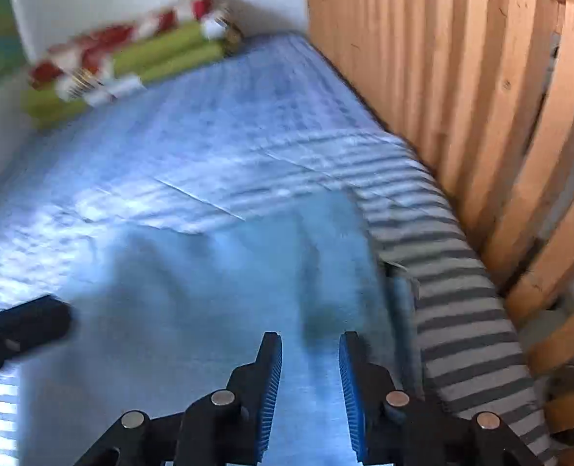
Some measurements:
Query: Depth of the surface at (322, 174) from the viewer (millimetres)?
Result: 337
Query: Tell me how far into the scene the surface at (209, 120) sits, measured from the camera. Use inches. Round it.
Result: 21
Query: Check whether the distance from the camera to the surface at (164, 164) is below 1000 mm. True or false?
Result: true
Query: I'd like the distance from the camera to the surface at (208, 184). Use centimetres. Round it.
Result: 36
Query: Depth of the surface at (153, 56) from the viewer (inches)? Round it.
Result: 32
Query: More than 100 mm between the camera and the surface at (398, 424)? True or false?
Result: false
